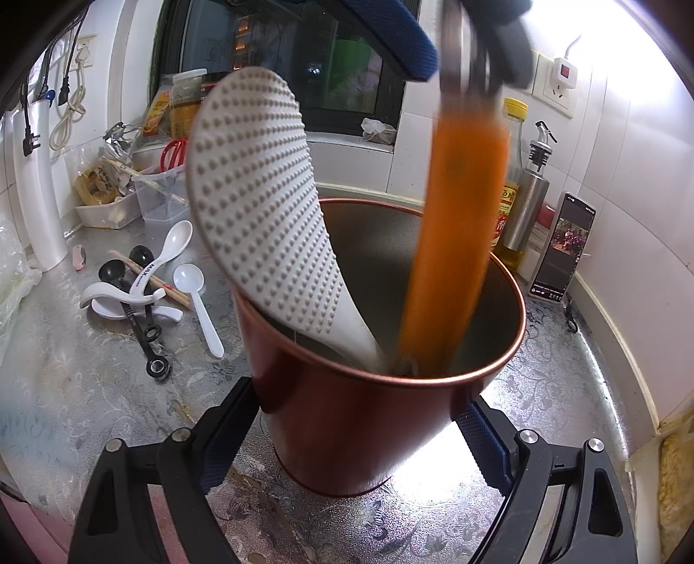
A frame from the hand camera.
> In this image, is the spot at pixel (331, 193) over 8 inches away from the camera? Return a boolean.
True
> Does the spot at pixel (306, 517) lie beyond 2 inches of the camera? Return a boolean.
True
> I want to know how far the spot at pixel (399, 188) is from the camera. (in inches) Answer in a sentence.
From where the picture was taken, the spot at pixel (399, 188) is about 15.3 inches away.
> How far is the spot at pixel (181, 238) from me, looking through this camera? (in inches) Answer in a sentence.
Relative to the camera, the spot at pixel (181, 238) sits at a depth of 11.6 inches.
